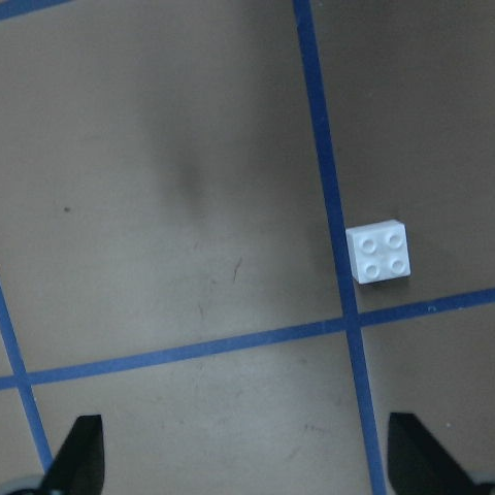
tool tip to the block, in tool frame
Give it in centimeters. Round it.
Answer:
9 cm right; 4 cm up; 14 cm forward.
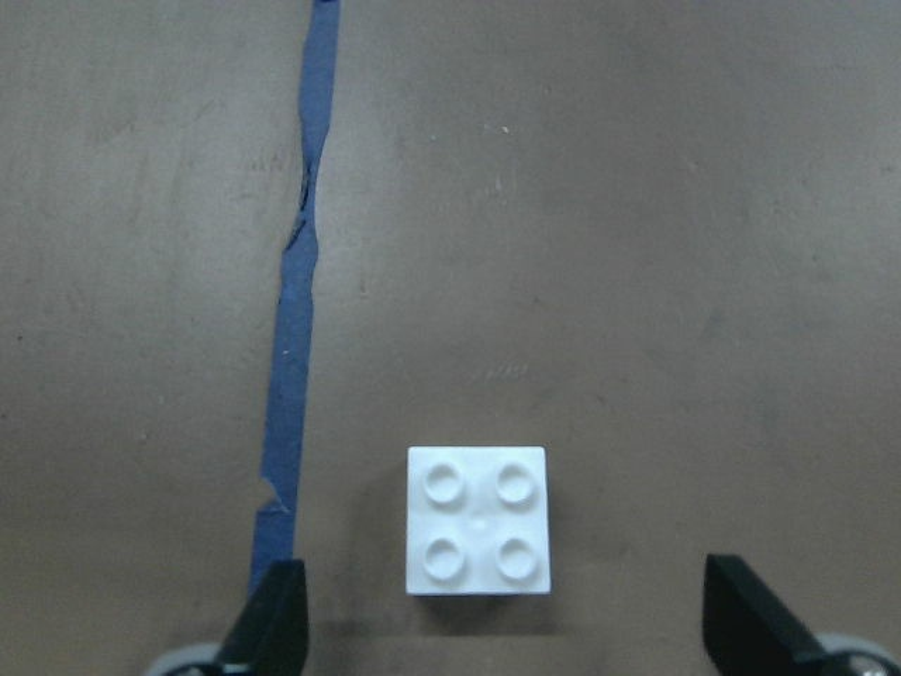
tool tip to the torn tape strip, in tool frame
Give it in centimeters. Round it.
Answer:
6 cm left; 1 cm up; 0 cm forward.
